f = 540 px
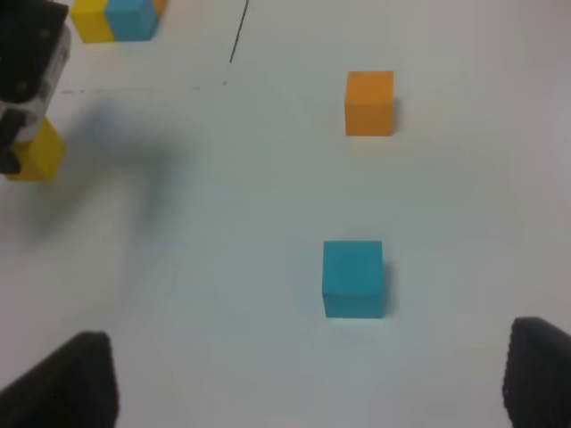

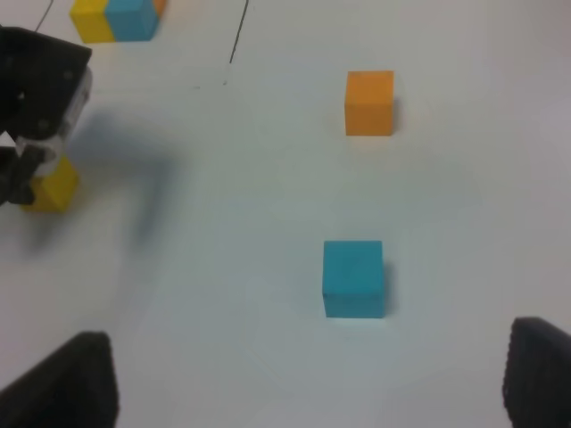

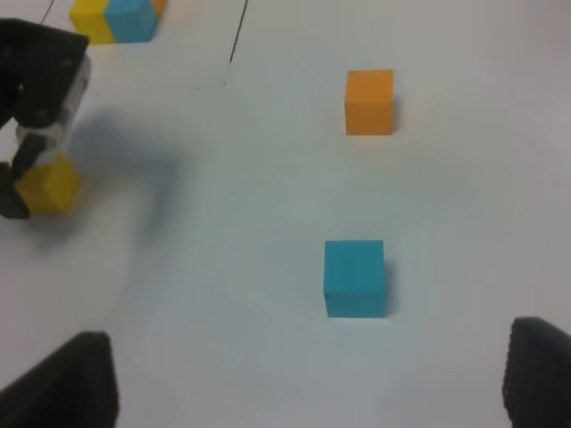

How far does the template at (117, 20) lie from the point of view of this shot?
0.581 metres
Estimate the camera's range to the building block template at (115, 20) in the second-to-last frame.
0.583 metres
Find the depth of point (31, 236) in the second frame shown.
0.449 metres
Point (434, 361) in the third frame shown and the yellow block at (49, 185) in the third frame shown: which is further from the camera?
the yellow block at (49, 185) in the third frame shown
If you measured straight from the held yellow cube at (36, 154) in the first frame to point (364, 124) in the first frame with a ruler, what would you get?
0.265 metres
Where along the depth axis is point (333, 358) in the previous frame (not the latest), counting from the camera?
0.365 metres
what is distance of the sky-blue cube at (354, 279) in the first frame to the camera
0.357 metres
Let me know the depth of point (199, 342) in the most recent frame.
0.380 metres
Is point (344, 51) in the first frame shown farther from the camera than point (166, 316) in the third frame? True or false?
true
